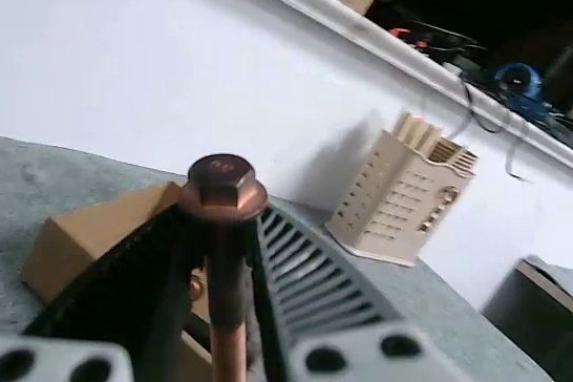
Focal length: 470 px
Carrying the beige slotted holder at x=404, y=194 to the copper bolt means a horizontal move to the left in the frame.
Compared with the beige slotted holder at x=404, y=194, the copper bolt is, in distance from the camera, closer.
